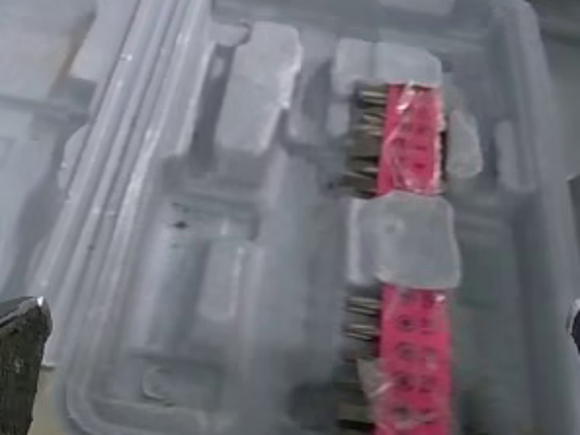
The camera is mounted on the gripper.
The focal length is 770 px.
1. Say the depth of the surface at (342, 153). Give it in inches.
That's 9.4 in.
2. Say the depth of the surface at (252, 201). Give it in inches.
That's 8.6 in.
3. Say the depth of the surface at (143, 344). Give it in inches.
That's 7.1 in.
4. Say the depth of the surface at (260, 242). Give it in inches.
That's 8.3 in.
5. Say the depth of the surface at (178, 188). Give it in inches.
That's 8.5 in.
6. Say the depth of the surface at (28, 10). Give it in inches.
That's 10.3 in.
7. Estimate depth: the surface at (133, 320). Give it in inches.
Around 7.3 in.
